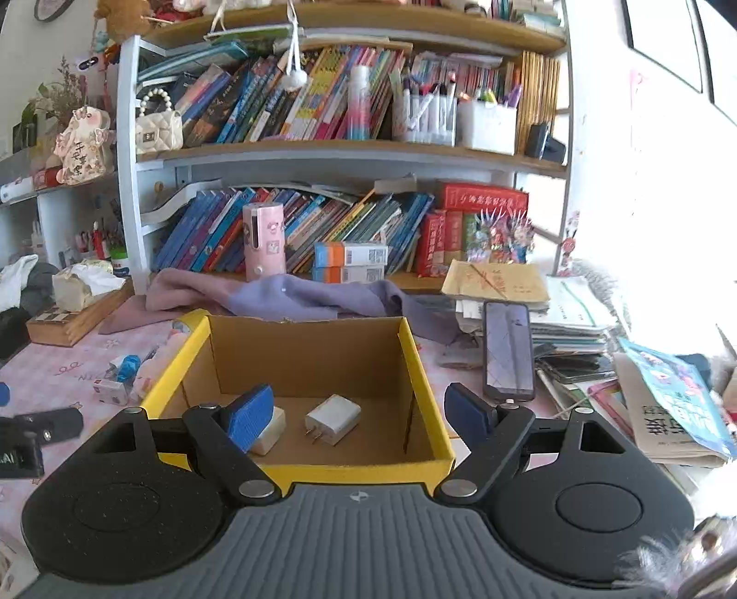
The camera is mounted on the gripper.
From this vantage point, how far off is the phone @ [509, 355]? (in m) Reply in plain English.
The camera is separated from the phone @ [509, 355] by 0.454 meters.
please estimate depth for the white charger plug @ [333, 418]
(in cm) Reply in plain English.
The white charger plug @ [333, 418] lies at roughly 36.6 centimeters from the camera.
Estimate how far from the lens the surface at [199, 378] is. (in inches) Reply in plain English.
The surface at [199, 378] sits 14.0 inches from the camera.
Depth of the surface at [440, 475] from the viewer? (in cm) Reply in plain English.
Measured from the camera, the surface at [440, 475] is 20.2 centimeters away.
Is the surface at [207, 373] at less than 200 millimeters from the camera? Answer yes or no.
no
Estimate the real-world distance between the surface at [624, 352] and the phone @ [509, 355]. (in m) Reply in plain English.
The segment joining the surface at [624, 352] and the phone @ [509, 355] has a length of 0.174 meters.
